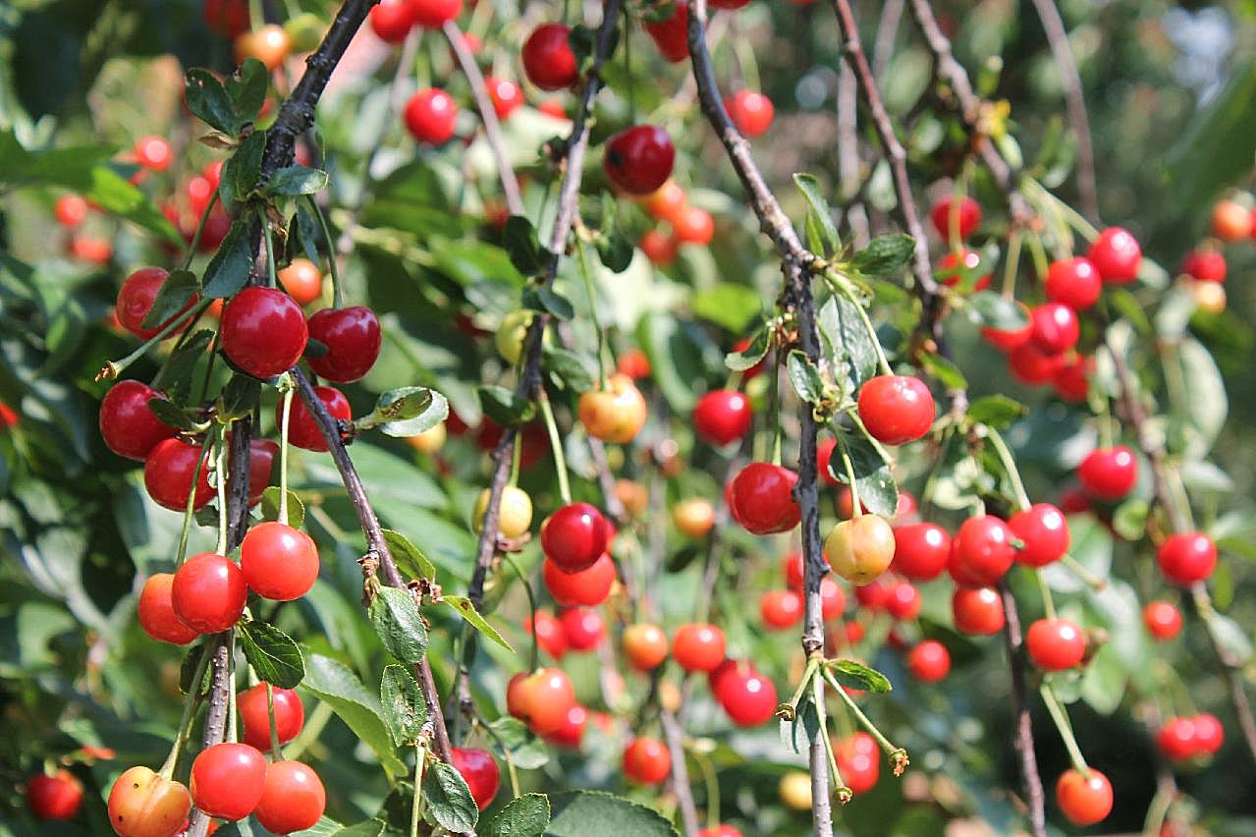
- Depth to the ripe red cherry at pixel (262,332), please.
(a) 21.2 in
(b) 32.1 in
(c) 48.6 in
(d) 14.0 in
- d
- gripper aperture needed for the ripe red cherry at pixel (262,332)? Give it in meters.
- 0.018 m
